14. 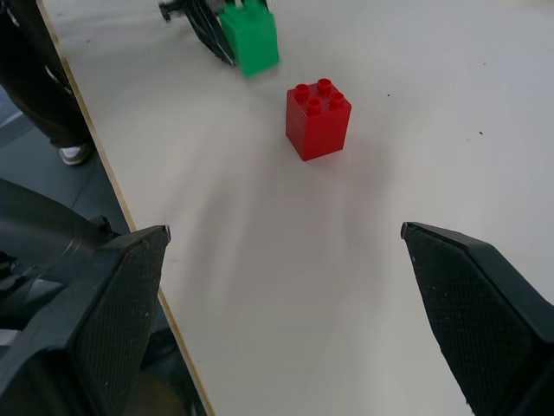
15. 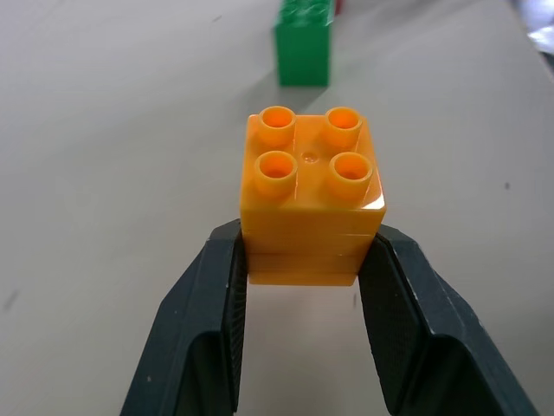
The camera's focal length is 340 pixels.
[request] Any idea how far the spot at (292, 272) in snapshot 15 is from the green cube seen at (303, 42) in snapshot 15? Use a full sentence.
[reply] The straight-line distance between the spot at (292, 272) in snapshot 15 and the green cube seen at (303, 42) in snapshot 15 is 157 millimeters.
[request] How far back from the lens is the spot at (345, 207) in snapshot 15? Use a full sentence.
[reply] As far as I can tell, the spot at (345, 207) in snapshot 15 is 77 millimeters from the camera.
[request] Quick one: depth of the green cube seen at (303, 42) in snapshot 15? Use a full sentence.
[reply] As far as I can tell, the green cube seen at (303, 42) in snapshot 15 is 199 millimeters from the camera.
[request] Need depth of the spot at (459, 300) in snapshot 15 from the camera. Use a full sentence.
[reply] Looking through the camera, the spot at (459, 300) in snapshot 15 is about 64 millimeters away.
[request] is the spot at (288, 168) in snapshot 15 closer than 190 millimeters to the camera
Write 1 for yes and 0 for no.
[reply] 1
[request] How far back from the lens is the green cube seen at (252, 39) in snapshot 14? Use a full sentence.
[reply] The photo places the green cube seen at (252, 39) in snapshot 14 at a depth of 261 millimeters.
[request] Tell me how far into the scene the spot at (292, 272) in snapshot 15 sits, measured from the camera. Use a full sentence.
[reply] The spot at (292, 272) in snapshot 15 has a depth from the camera of 93 millimeters.
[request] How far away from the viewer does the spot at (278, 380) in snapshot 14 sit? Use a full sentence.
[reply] The distance from the camera to the spot at (278, 380) in snapshot 14 is 150 millimeters.
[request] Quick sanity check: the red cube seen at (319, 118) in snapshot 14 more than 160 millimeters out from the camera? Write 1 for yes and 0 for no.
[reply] 1
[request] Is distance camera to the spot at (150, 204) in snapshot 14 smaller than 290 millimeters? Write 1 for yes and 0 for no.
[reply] 1
